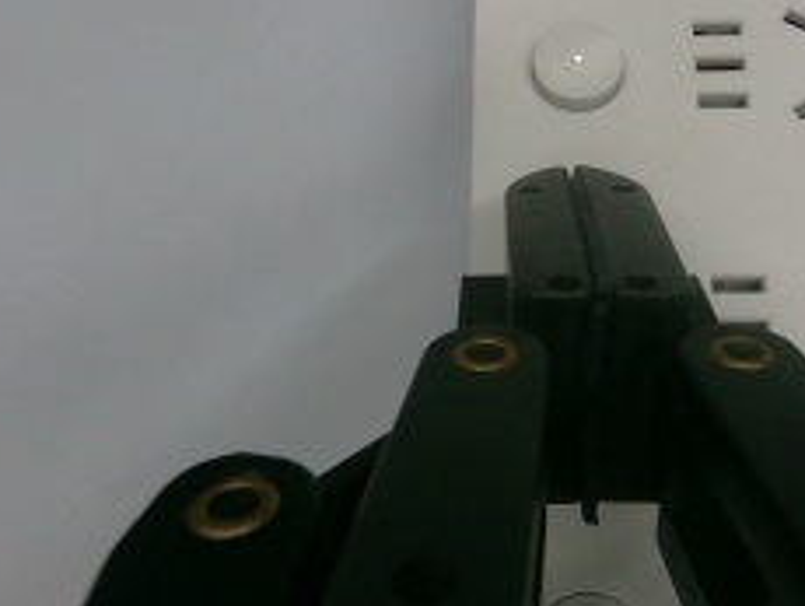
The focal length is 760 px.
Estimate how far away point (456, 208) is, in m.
0.148
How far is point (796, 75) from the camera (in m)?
0.120
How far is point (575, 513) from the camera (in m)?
0.090
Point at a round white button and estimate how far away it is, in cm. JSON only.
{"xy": [579, 64], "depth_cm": 12.1}
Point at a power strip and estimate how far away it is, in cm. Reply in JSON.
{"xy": [687, 152], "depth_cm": 11.7}
